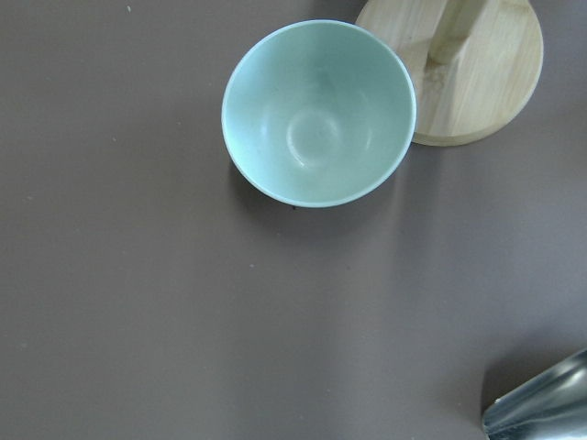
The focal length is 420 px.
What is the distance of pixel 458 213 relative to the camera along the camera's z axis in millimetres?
333

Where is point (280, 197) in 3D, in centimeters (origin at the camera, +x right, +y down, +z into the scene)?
(-1.0, -1.5, 29.2)

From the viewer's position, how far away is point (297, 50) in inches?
12.42

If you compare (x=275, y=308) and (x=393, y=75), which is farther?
(x=275, y=308)

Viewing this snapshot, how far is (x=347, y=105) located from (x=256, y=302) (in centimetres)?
17.3

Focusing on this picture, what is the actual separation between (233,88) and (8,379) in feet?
1.019

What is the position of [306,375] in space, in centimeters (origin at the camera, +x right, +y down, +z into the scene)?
(1.0, 12.4, 33.4)

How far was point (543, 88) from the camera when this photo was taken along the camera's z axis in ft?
1.099

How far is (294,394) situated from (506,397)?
154 mm

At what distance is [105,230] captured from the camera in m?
0.362

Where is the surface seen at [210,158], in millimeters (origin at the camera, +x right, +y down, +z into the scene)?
(-71, -51, 358)

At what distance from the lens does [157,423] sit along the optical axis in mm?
343

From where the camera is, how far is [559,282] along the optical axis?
1.052 feet

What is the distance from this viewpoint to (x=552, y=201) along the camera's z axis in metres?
0.327

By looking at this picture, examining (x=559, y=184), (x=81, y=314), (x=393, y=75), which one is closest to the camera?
(x=393, y=75)

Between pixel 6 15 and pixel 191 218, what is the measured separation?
26.5 cm

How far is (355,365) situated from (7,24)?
43.5 cm

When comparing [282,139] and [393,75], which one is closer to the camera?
[393,75]

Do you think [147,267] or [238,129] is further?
[147,267]

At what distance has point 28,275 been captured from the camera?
36.6 cm

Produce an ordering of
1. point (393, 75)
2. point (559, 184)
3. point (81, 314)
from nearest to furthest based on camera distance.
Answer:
1. point (393, 75)
2. point (559, 184)
3. point (81, 314)

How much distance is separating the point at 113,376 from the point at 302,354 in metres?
0.158

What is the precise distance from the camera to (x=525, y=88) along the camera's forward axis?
0.327 metres
